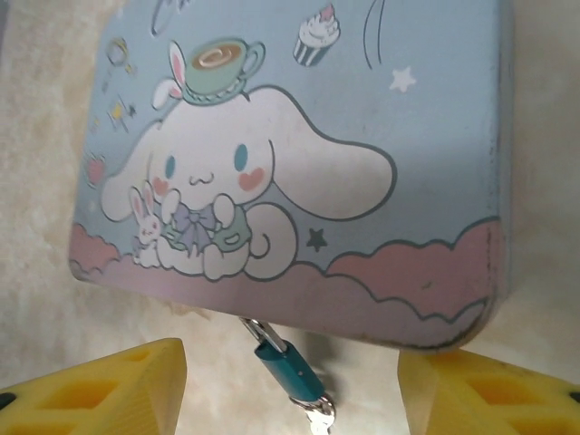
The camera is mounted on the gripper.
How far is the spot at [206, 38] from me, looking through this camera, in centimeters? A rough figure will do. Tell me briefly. The camera sees the spot at [206, 38] at a depth of 12 centimeters.
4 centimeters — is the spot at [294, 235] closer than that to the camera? no
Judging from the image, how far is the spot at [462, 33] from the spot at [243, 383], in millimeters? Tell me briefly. A string stretched from the spot at [462, 33] to the spot at [243, 383] would measure 181 millimeters.
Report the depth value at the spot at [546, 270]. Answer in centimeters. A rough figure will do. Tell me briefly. In camera coordinates, the spot at [546, 270] has a depth of 12 centimeters.
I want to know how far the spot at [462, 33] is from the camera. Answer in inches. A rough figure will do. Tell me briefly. The distance between the lens and the spot at [462, 33] is 3 inches.
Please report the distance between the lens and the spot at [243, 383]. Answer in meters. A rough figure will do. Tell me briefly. From where the picture was taken, the spot at [243, 383] is about 0.19 meters away.
